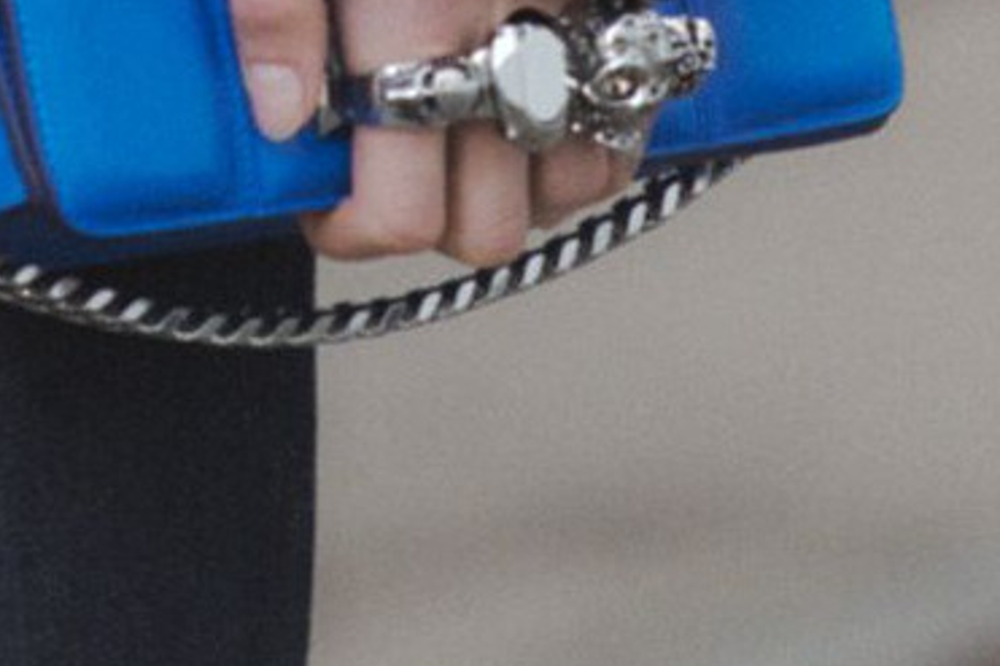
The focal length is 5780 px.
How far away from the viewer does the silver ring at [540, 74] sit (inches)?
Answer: 49.6 in
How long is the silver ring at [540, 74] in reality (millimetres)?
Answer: 87 mm
